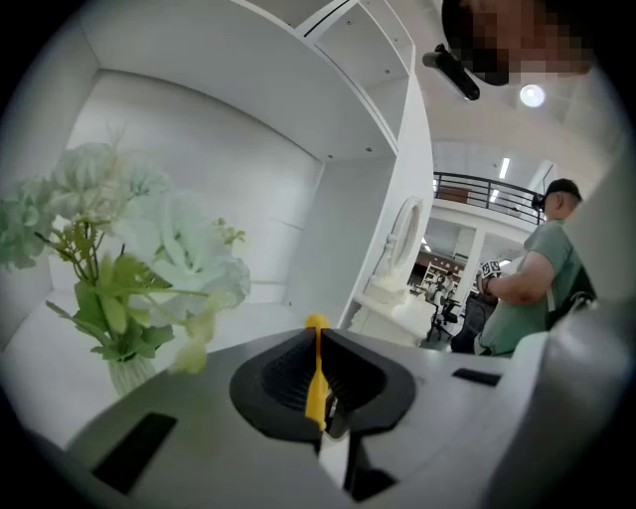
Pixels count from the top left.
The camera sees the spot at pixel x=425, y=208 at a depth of one thousand five hundred thirty-eight millimetres.
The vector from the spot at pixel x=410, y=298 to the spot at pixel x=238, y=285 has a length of one thousand five hundred twenty-one millimetres.
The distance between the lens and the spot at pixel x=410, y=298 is one thousand two hundred forty millimetres.
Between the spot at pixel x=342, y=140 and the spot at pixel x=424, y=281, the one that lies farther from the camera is the spot at pixel x=424, y=281.
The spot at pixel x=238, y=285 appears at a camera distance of ninety-eight millimetres.
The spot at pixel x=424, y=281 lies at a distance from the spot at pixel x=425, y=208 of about four thousand four hundred twenty-one millimetres.
